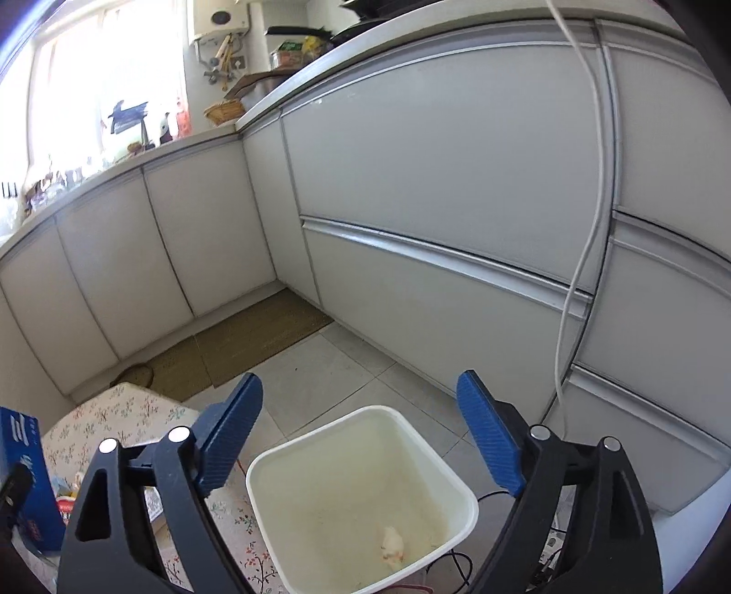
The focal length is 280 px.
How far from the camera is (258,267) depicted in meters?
1.133

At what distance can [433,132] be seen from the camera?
0.334 meters

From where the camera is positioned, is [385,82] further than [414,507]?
No

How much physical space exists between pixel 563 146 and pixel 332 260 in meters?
0.597

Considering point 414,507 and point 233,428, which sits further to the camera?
point 414,507

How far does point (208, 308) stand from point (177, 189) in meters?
0.496

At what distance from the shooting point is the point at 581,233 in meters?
0.240

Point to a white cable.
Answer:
(583, 255)

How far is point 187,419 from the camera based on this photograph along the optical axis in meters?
0.380

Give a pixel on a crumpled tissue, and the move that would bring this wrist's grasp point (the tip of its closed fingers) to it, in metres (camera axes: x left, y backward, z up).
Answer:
(392, 543), offset (-0.056, -0.225, -0.384)

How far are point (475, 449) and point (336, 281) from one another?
551mm

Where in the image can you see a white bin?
(465, 502)

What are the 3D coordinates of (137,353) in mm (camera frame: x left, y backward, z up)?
(925, -889, -214)

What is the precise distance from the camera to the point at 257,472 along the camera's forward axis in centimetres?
30.0

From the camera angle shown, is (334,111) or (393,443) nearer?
(393,443)

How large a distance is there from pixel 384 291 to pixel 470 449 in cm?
40.4

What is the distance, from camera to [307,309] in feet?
3.636

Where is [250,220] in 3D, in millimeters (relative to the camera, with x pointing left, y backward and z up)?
(437, -1036, 325)

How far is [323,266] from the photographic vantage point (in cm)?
78.8

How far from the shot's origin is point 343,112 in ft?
1.456
